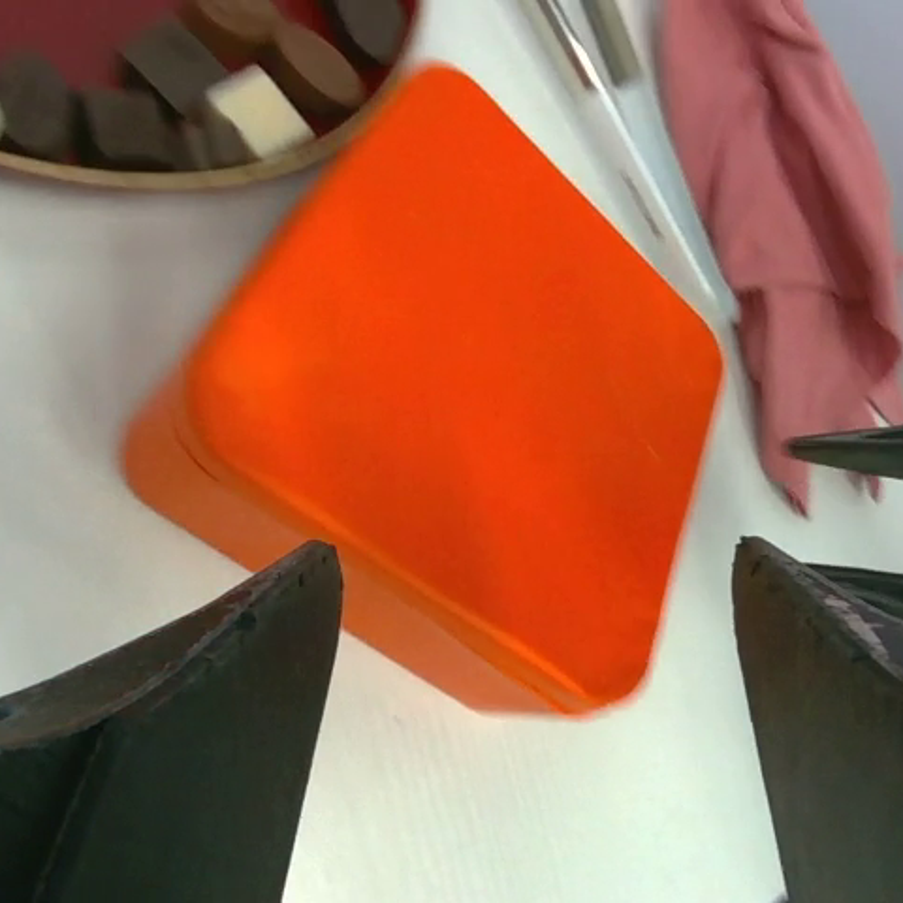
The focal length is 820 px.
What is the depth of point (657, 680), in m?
0.390
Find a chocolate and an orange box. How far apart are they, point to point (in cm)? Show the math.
Chocolate: at (31, 89), depth: about 24.2 cm
Orange box: at (435, 405), depth: about 25.8 cm
Difference across the image: about 15.3 cm
Depth difference = 25.8 - 24.2 = 1.6 cm
Total distance = sqrt(difference across the image^2 + depth difference^2) = sqrt(15.3^2 + 1.6^2) = 15.4 cm
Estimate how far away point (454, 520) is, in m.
0.253
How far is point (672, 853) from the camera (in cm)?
37.3
